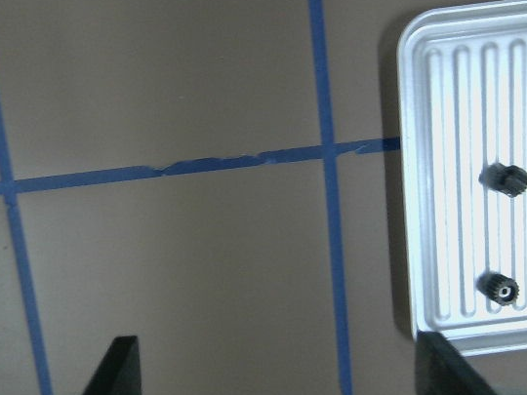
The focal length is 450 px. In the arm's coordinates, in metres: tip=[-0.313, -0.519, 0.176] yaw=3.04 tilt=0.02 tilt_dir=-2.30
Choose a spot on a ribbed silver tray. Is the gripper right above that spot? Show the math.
Ribbed silver tray: at (444, 141)
Where the gripper would land: (255, 232)
Offset right in the picture ≈ 0.142 m
Offset up in the picture ≈ 0.066 m
Picture right, in the arm's axes = (cos(yaw), sin(yaw)) = (cos(3.04), sin(3.04)) = (-0.995, 0.101)
Picture up, in the arm's axes = (-sin(yaw), cos(yaw)) = (-0.101, -0.995)
Move = offset right × picture right + offset up × picture up = 0.142 × (-0.995, 0.101) + 0.066 × (-0.101, -0.995) = (-0.148, -0.051) m
Goal = tip + move = (-0.313, -0.519) + (-0.148, -0.051) = (-0.461, -0.570) m
Length of the move = √((-0.148)² + (-0.051)²) = 0.157 m
Lined up (within 0.02 m)? 0.157 ≥ 0.02, so no
